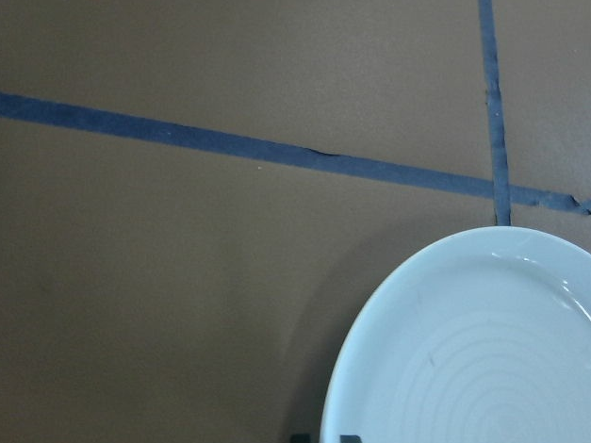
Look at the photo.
[request] From the viewpoint of this shot, is point (63, 18) under 10 centimetres away?
[reply] Nope
[request] camera to the plate at (465, 355) distance pls
Give it in centimetres. Number only.
[reply] 19.1
[request] Which one is closer to the lens, point (518, 20) or point (369, 181), in this image?
[reply] point (369, 181)
[request] Can you tell how far point (295, 260) is from the camera in centimetres? Number only.
[reply] 18.4
[request] Identify whichever of point (457, 90) and point (99, 53) lies farther from the camera.
[reply] point (457, 90)
[request] At what distance from the camera does point (474, 395) appear in centimetres? Number only.
[reply] 18.9
